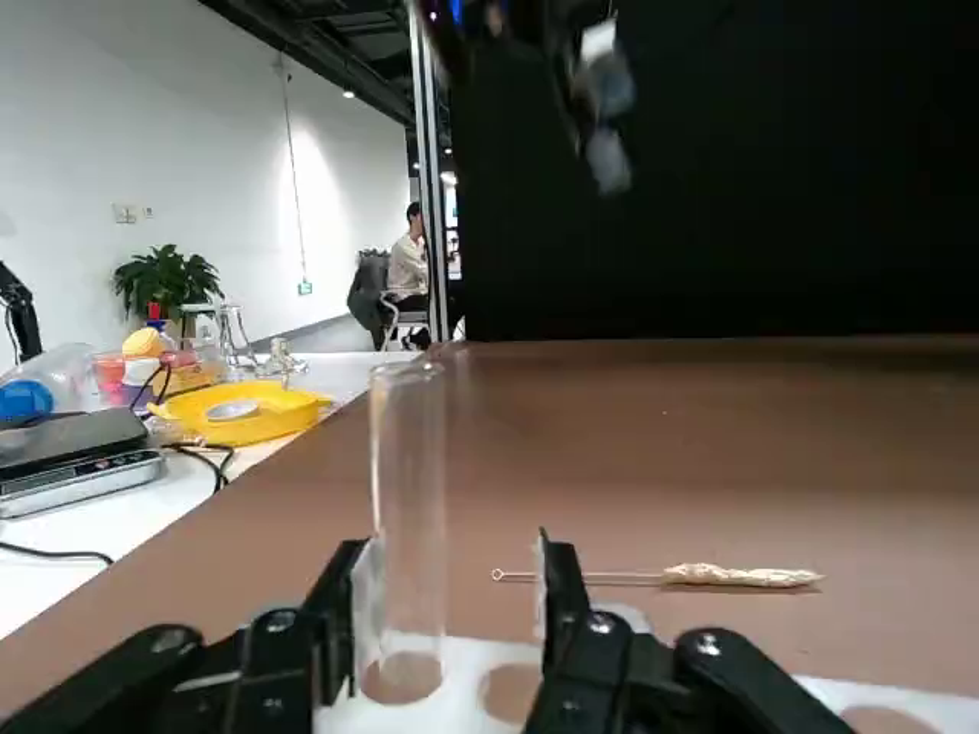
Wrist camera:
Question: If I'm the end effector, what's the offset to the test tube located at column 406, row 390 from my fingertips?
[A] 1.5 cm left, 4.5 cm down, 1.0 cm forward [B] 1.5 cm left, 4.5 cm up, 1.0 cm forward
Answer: [B] 1.5 cm left, 4.5 cm up, 1.0 cm forward

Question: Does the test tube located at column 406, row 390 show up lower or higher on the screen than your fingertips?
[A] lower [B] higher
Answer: [B] higher

